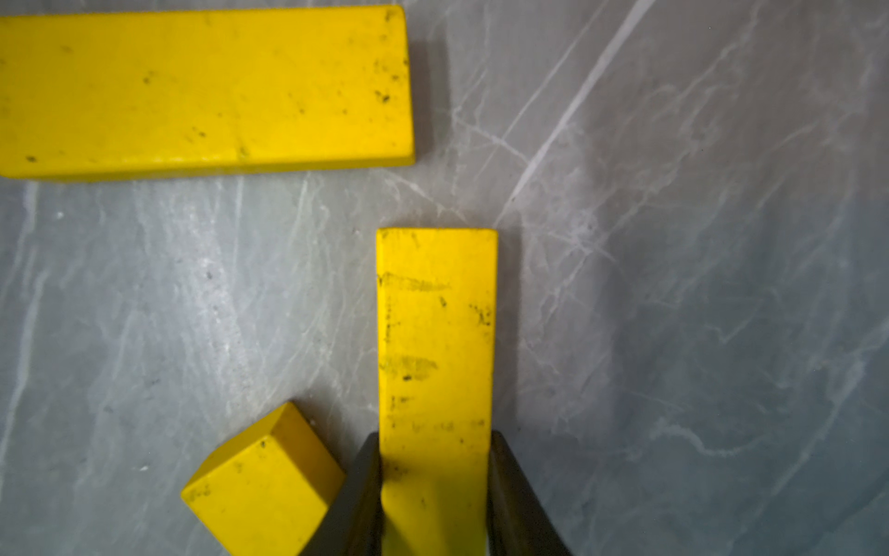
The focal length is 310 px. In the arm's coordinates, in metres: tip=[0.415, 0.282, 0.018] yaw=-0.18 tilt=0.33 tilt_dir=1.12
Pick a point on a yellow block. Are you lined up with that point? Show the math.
Yellow block: at (435, 327)
Where the gripper would land: (437, 449)
Offset right in the image ~ -0.002 m
Offset up in the image ~ 0.039 m
Image right, in the arm's axes = (cos(yaw), sin(yaw)) = (cos(-0.18), sin(-0.18)) = (0.984, -0.179)
Image up, in the arm's axes = (-sin(yaw), cos(yaw)) = (0.179, 0.984)
Move = offset right * image right + offset up * image up = -0.002 * (0.984, -0.179) + 0.039 * (0.179, 0.984) = (0.005, 0.039) m
Goal = tip + move = (0.415, 0.282) + (0.005, 0.039) = (0.420, 0.321) m
Length of the move = sqrt(0.005**2 + 0.039**2) = 0.039 m
Lined up (within 0.02 m)? 0.039 >= 0.02, so no
